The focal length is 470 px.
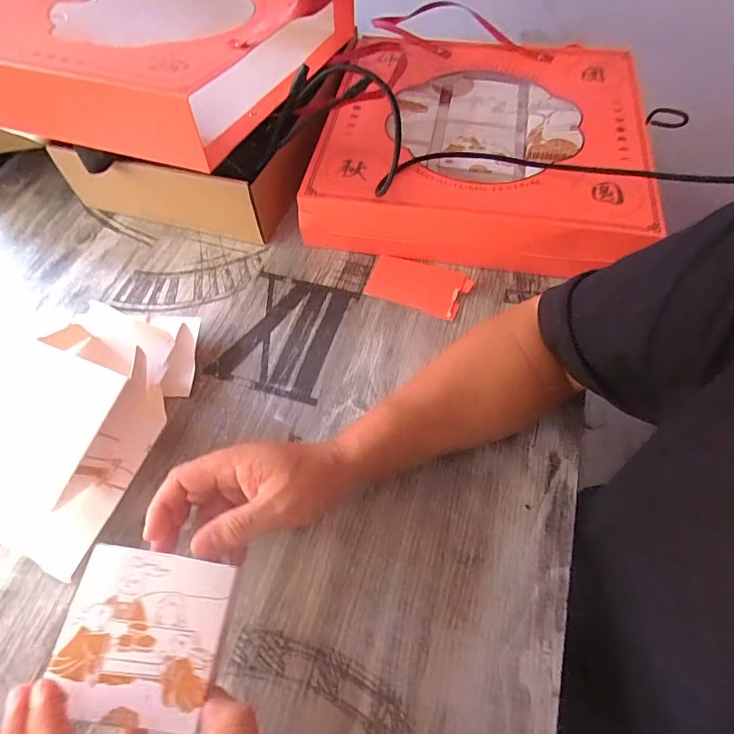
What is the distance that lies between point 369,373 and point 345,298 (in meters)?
0.096

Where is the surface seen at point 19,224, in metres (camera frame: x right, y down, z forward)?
(-0.439, -0.179, 0.593)

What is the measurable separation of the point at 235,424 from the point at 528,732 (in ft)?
1.074

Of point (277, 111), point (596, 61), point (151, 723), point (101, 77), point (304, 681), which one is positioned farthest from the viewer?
point (596, 61)

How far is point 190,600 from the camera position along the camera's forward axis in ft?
0.914

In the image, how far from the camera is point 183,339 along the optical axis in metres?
0.474

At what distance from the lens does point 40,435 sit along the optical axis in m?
0.364

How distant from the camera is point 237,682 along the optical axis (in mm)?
338

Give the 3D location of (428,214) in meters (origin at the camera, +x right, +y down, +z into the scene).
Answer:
(0.063, -0.158, 0.486)

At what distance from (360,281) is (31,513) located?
1.195 feet

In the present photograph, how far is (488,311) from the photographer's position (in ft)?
1.646

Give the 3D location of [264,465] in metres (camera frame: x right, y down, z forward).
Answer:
(-0.071, 0.068, 0.323)

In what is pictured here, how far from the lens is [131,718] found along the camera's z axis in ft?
0.819

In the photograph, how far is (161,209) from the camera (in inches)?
22.11

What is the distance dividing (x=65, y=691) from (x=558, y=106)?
0.719m

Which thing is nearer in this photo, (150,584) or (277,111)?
(150,584)

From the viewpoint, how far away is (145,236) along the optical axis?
57.5cm

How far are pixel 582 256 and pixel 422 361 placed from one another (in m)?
0.204

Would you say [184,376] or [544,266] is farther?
[544,266]

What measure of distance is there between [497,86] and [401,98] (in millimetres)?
128

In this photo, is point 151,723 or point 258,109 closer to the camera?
point 151,723

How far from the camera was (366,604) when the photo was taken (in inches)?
14.20

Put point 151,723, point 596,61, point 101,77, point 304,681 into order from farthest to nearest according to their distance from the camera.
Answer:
point 596,61, point 101,77, point 304,681, point 151,723
